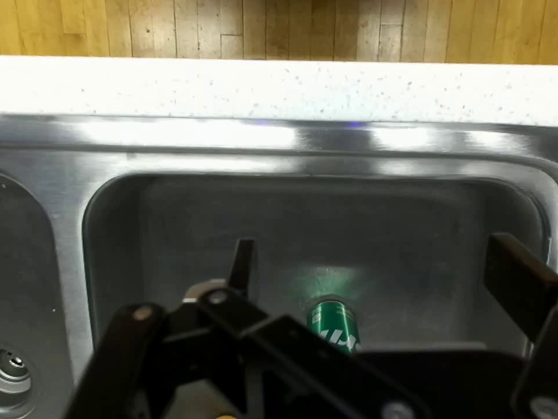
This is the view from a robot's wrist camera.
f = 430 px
The can @ (332,326) has a depth from the camera of 40.3 cm.
Pixel (526,367) has a depth from the camera of 7.8 cm.
Pixel (539,181) has a depth from the camera of 29.1 cm.
Pixel (328,317) has a depth from the camera of 42.0 cm.
Pixel (436,169) has a depth from the camera of 31.4 cm.
Pixel (247,274) has a depth from the camera of 13.0 cm.
The range from the camera to pixel (283,222) is 43.6 cm.
